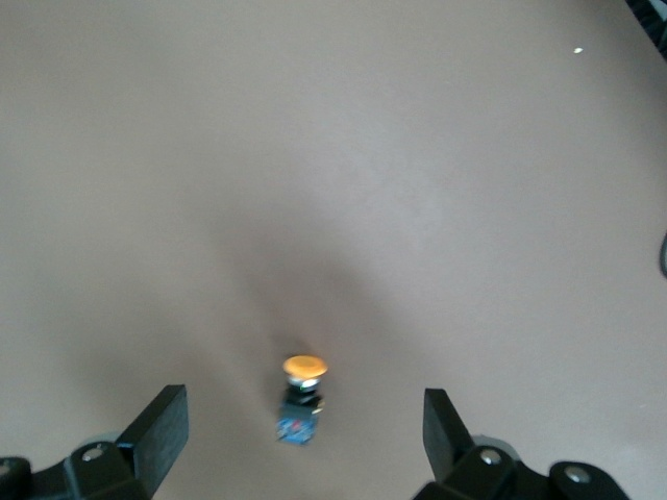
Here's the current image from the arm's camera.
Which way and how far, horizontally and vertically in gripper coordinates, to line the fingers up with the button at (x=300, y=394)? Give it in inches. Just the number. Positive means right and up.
(-0.8, -4.1)

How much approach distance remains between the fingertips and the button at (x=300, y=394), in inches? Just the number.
8.5

